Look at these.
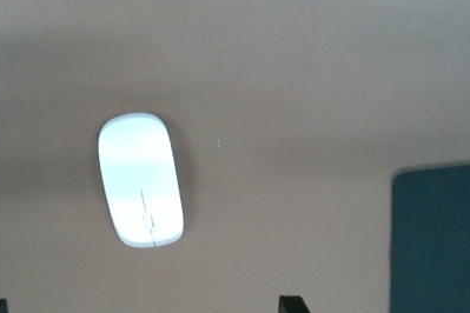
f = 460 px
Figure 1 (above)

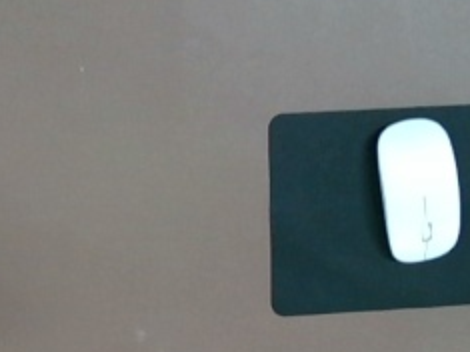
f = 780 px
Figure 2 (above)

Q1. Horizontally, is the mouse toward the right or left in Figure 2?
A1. Right.

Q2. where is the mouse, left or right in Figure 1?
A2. Left.

